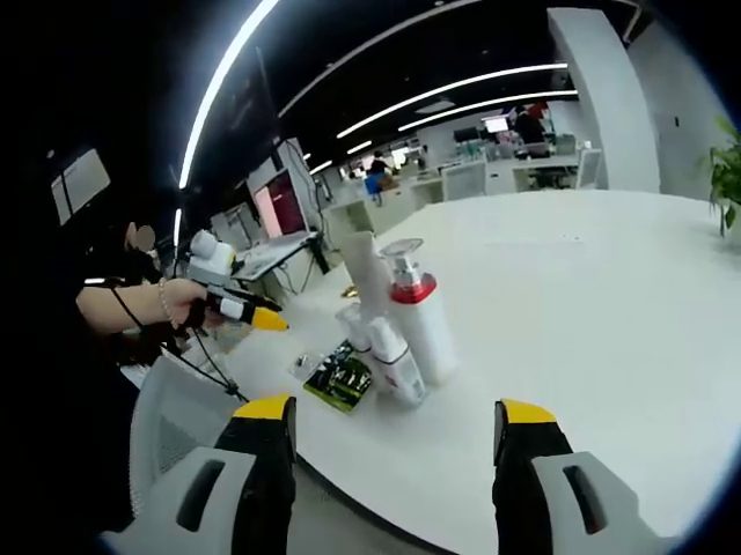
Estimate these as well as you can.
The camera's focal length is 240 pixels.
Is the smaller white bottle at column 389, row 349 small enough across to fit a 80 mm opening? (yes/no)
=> Yes
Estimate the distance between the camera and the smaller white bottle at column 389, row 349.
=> It's roughly 212 mm from the lens.
